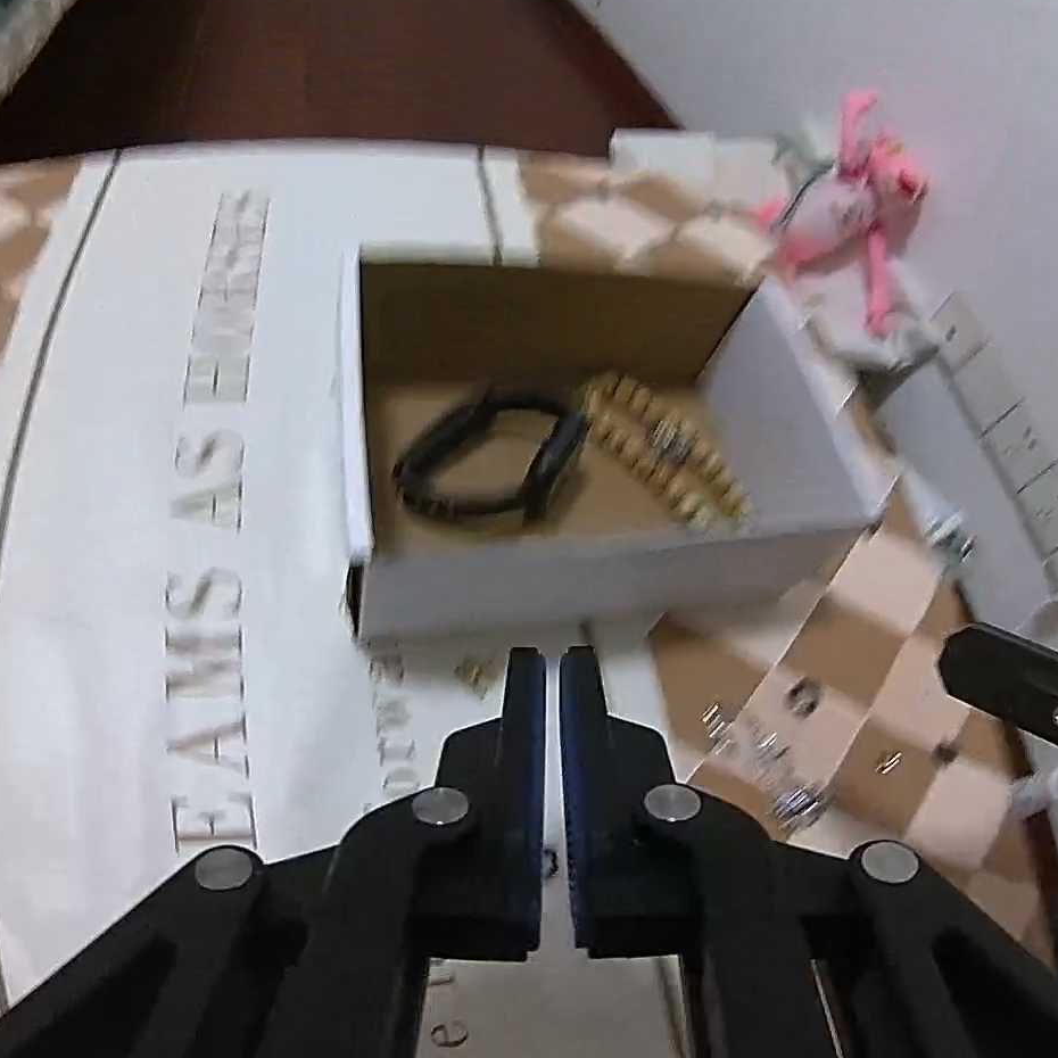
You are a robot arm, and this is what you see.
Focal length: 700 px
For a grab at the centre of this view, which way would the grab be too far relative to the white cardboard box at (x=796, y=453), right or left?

left

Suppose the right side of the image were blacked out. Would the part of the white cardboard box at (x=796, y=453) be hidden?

yes

